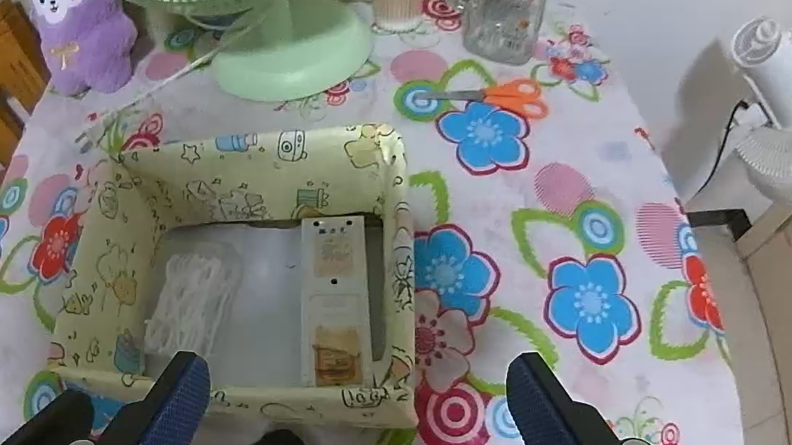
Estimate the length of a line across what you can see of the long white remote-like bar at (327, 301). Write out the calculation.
Real size ≈ 4.3 cm
Edge pixels: (300, 301), (368, 301)
Size in pixels = 368 − 300 = 68 px
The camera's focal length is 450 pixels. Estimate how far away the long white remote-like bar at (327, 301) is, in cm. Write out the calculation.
Distance = focal length × real size ÷ size in pixels = 450 × 4.3 ÷ 68 = 28.5 cm
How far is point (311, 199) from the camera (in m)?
0.30
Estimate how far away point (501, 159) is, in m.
0.36
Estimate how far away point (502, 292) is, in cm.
30.5
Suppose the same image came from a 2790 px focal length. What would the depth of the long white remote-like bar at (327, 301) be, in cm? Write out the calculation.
Distance = focal length × real size ÷ size in pixels = 2790 × 4.3 ÷ 68 = 176.4 cm
